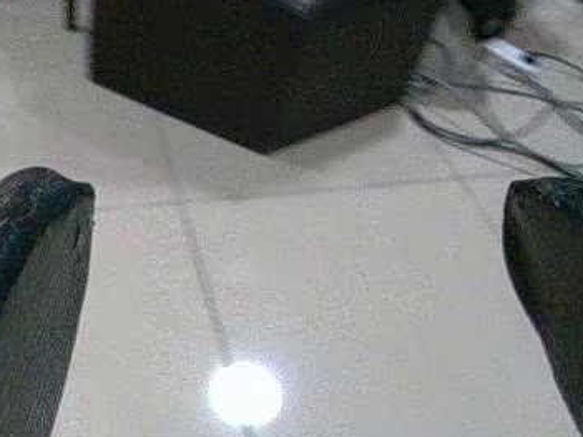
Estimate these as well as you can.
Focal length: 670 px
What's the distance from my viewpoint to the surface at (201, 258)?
Roughly 96.4 cm

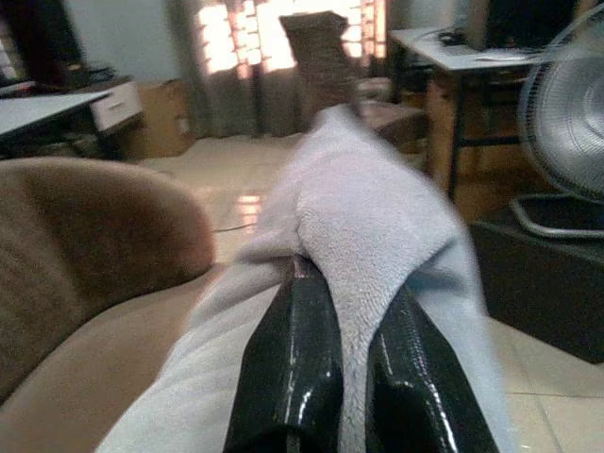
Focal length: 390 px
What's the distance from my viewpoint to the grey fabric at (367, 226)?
Roughly 8.6 cm

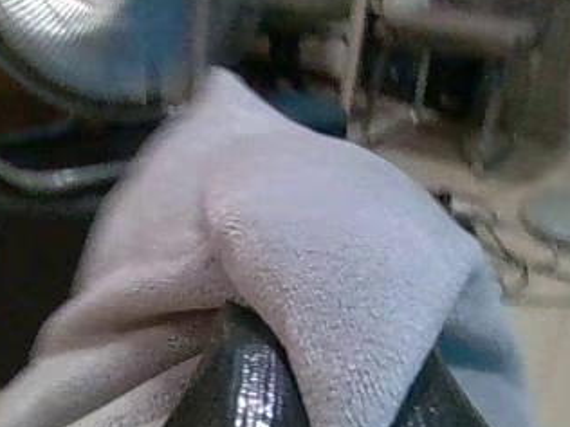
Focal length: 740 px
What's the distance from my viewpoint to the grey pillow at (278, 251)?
Roughly 8.1 cm

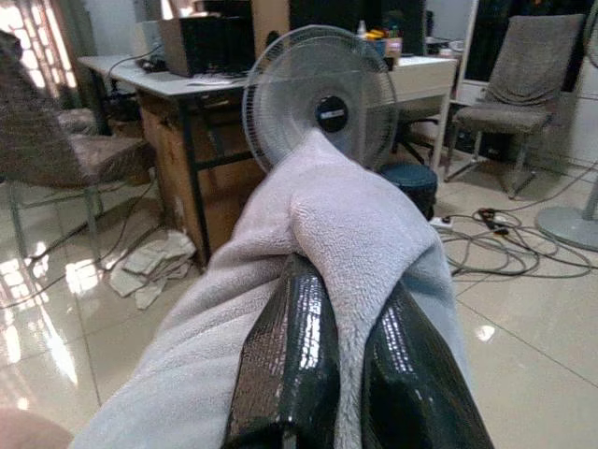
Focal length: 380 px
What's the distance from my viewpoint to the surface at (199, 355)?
Roughly 9.1 cm

